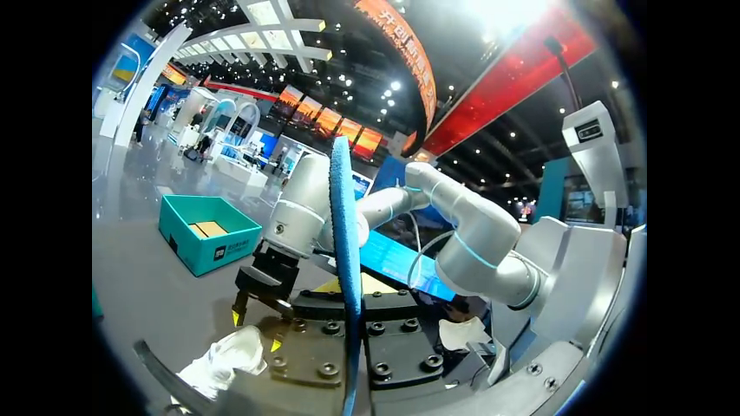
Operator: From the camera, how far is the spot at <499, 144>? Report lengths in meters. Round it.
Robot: 4.4 metres
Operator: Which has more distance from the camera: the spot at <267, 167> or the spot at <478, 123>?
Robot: The spot at <267, 167>
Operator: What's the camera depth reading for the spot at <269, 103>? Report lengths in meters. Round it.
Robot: 5.7 metres
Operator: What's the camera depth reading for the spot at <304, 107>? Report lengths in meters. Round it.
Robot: 6.1 metres
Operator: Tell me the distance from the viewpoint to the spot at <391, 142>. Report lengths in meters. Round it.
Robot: 6.8 metres
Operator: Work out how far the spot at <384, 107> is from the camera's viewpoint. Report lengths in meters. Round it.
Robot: 5.6 metres
